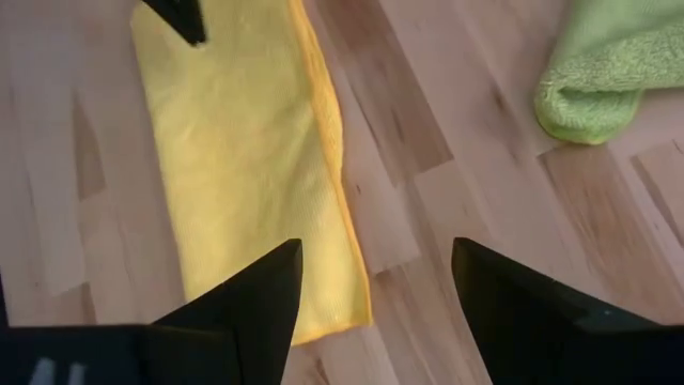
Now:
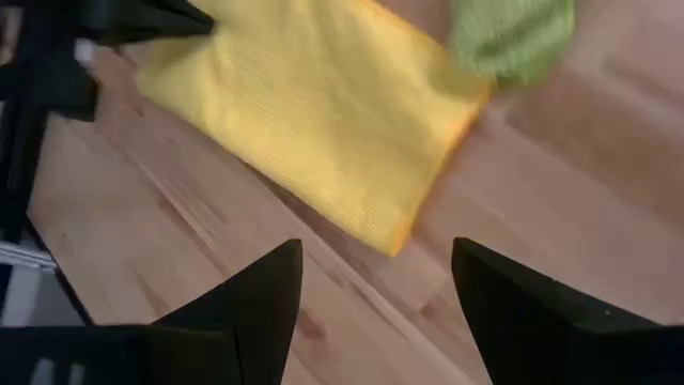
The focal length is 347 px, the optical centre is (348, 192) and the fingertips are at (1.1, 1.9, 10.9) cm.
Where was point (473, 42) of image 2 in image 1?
[570, 76]
